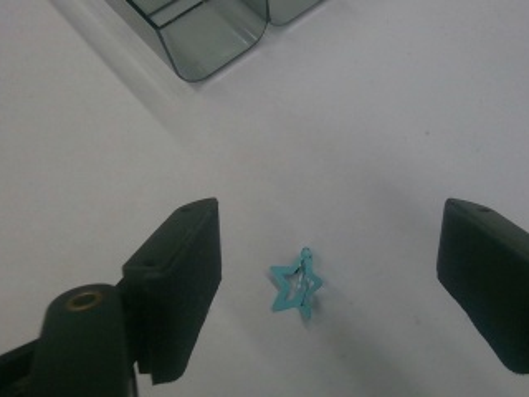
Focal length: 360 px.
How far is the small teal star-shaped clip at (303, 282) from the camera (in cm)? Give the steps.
Physical size ≈ 2.1 cm
Edge pixels: (275, 284), (322, 282)
Size in the image = √((322 − 275)² + (284 − 282)²) = 47 px
Distance = focal length × physical size ÷ size in the image = 360 × 2.1 ÷ 47 = 16.1 cm
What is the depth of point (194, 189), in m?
0.18
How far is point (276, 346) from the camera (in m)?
0.15
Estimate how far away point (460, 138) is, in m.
0.19
